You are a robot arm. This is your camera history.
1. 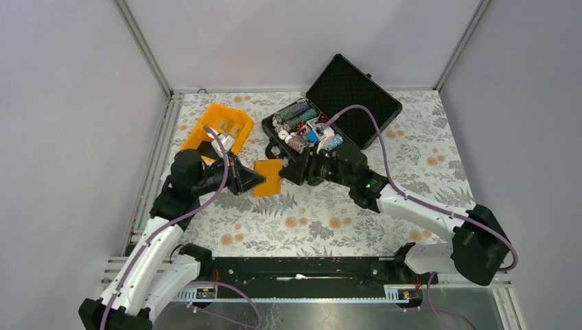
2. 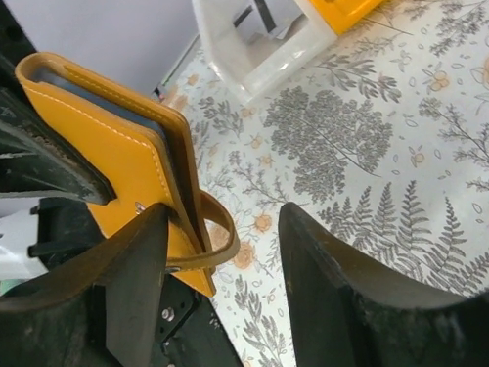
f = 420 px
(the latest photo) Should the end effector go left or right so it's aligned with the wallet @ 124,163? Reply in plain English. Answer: I'd say left.
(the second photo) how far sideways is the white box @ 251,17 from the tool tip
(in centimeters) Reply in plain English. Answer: Estimate: 3.4 centimeters right.
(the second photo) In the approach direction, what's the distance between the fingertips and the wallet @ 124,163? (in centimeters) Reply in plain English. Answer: Looks like 1.0 centimeters.
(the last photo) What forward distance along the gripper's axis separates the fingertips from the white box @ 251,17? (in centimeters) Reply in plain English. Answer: 39.1 centimeters or so.
